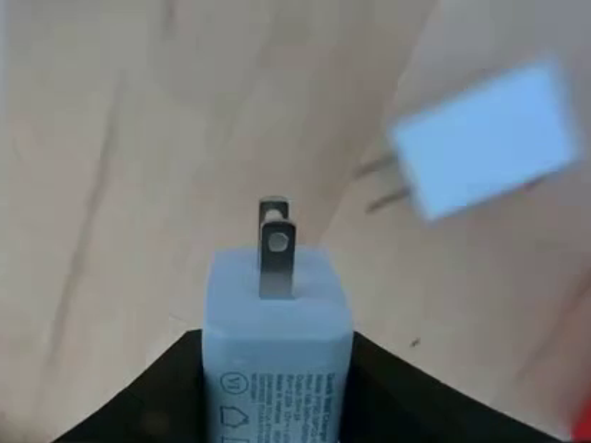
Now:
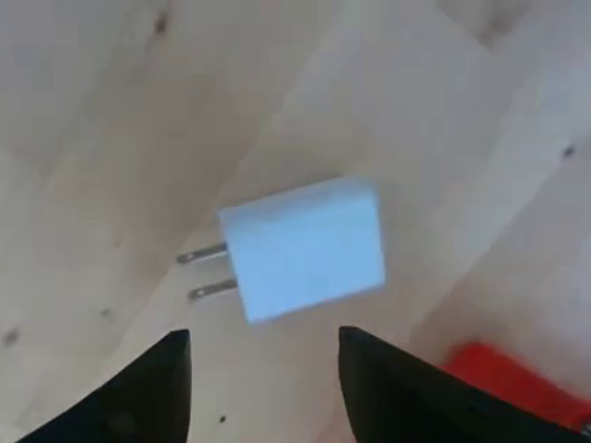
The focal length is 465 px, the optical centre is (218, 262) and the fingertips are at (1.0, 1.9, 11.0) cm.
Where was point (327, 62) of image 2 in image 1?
out of view
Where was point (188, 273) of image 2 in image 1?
[366, 184]
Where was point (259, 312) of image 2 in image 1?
[440, 202]
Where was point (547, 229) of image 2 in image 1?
out of view
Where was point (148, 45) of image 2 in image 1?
out of view
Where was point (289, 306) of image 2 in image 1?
[474, 192]
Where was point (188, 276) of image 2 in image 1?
[366, 187]
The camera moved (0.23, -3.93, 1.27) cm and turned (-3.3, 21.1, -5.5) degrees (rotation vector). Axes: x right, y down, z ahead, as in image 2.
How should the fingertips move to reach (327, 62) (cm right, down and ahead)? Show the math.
Same point in image 1: out of view, so can't triangulate
Depth by eye ≈ 14.0 cm
Right of the camera = (x − centre x) × depth ÷ focal length = (327 − 218) × 14.0 ÷ 465 = 3.3 cm
Down from the camera = (y − centre y) × depth ÷ focal length = (62 − 262) × 14.0 ÷ 465 = -6.0 cm
From the fingertips = (right, down, depth) − fingertips = (3.3, -6.0, 14.0) − (1.0, 1.9, 11.0) = (2.3, -7.9, 3.0) cm
Is that point where the fingertips would close? no
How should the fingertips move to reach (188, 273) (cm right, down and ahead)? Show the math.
Same point in image 1: (366, 184)
Lens distortion: small
Corrected for the turn = (366, 184) rotated by (3.3, -21.1, 5.5) degrees = (199, 166)
Disparity in y = 166 − 273 = -107 px
Pixels from centre = 166 − 262 = -96 px
Depth = (focal length × move down − pixels from centre × move ahead) ÷ disparity = (465 × (-3.93) − (-96) × 1.27) ÷ (-107) = (-1827.45 − (-121.92)) ÷ (-107) = -1705.53 ÷ (-107) = 15.9 cm
Right of the camera = (x − centre x) × depth ÷ focal length = (188 − 218) × 15.9 ÷ 465 = -1.0 cm
Down from the camera = (y − centre y) × depth ÷ focal length = (273 − 262) × 15.9 ÷ 465 = 0.4 cm
From the fingertips = (right, down, depth) − fingertips = (-1.0, 0.4, 15.9) − (1.0, 1.9, 11.0) = (-2.0, -1.5, 4.9) cm
Is that point where the fingertips would close? no
